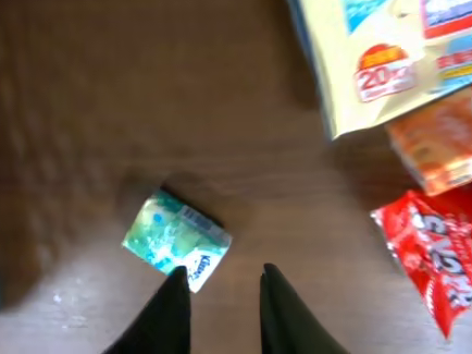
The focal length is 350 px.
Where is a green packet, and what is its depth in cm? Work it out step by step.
Position in the image: (175, 239)
Opposite edges: (138, 214), (216, 265)
Size in the image = sqrt((216 - 138)**2 + (265 - 214)**2) = 93 px
Actual size ~ 7.4 cm
Depth = focal length * actual size / size in the image = 350 * 7.4 / 93 = 27.8 cm
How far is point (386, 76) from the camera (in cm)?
23.0
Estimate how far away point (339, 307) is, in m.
0.298
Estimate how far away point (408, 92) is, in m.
0.230
